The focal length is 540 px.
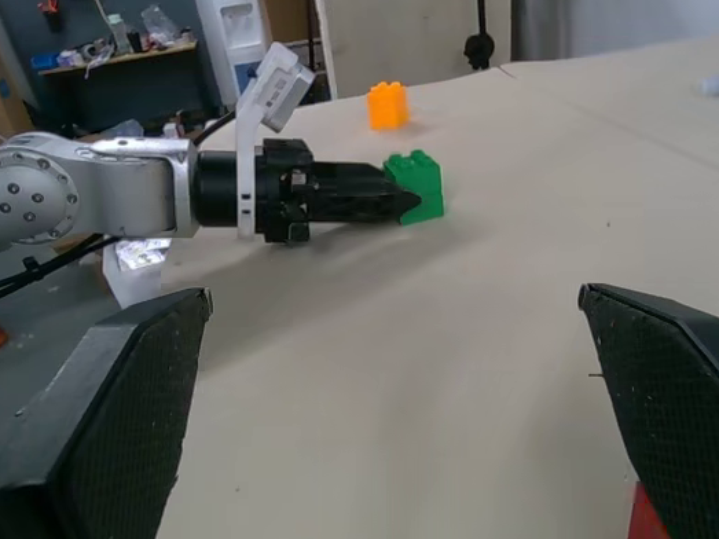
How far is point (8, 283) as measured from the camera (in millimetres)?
328

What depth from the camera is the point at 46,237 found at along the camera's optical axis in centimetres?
29.9

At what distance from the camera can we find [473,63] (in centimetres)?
115.8

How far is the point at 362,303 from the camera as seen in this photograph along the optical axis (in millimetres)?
298

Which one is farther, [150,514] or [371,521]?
[371,521]

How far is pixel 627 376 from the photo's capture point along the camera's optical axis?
0.285ft

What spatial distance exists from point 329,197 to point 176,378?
0.256 meters

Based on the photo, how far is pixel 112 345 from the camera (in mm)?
73

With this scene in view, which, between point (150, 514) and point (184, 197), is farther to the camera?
point (184, 197)

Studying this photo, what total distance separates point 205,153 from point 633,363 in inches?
11.48

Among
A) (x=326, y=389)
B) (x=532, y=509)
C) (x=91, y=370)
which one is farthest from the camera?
(x=326, y=389)

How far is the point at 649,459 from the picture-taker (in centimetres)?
8.0

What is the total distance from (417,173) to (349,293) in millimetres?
100

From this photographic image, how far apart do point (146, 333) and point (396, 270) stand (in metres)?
0.250

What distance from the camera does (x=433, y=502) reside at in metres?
0.187

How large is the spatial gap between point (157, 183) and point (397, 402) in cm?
18.2

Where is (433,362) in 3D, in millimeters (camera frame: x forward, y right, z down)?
(246, 34, 42)

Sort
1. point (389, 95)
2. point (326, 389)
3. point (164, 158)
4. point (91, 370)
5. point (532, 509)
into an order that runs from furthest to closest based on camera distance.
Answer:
1. point (389, 95)
2. point (164, 158)
3. point (326, 389)
4. point (532, 509)
5. point (91, 370)

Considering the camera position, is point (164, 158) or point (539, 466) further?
point (164, 158)

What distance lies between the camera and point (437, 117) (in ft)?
1.880

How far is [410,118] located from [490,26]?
2.360ft

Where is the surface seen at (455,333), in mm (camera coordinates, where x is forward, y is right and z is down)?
(261, 46, 31)

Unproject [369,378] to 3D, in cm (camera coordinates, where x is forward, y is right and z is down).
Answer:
(24.4, 0.4, 4.9)
